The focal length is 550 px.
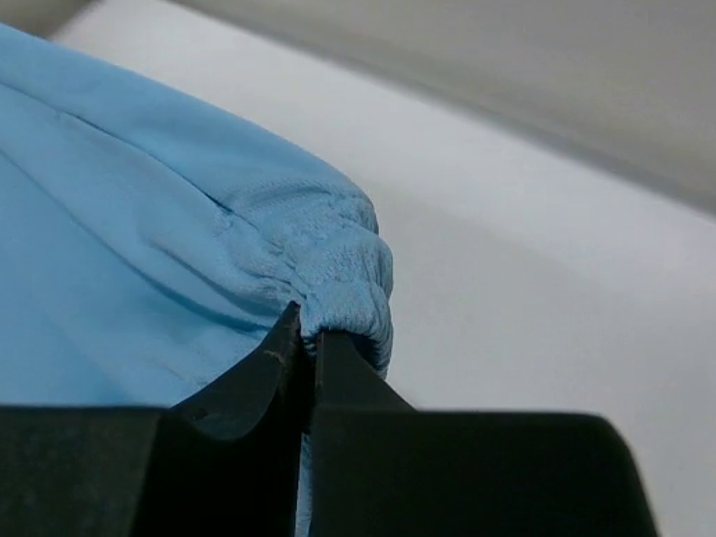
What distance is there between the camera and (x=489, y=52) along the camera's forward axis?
0.542 metres

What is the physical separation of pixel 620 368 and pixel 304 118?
1.392 ft

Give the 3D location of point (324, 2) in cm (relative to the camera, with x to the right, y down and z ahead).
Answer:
(-3.9, -30.7, 61.1)

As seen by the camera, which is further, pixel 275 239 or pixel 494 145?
pixel 494 145

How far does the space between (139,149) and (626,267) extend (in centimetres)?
45.8

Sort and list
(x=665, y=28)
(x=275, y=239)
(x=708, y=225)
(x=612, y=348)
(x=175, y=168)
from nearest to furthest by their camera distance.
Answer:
1. (x=275, y=239)
2. (x=175, y=168)
3. (x=665, y=28)
4. (x=612, y=348)
5. (x=708, y=225)

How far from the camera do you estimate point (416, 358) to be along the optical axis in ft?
1.597

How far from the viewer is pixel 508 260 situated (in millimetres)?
531

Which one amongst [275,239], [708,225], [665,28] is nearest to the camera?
[275,239]

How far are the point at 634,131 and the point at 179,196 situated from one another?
472 mm

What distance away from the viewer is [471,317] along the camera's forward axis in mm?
504

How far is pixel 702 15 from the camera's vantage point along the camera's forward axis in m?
0.408

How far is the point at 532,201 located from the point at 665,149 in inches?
5.10

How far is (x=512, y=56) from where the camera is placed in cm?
53.2

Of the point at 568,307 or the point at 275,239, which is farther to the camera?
the point at 568,307

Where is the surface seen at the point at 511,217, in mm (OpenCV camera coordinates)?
(155, -52, 556)

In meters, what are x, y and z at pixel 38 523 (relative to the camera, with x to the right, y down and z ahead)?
(-0.018, 0.014, 0.030)

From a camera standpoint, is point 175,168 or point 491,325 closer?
point 175,168

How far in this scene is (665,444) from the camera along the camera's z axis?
44.0 centimetres

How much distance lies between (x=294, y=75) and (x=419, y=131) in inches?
7.26

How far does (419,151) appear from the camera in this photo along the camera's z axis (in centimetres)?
60.6

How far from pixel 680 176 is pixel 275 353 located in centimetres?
55.6

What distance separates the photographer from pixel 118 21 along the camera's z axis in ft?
2.500
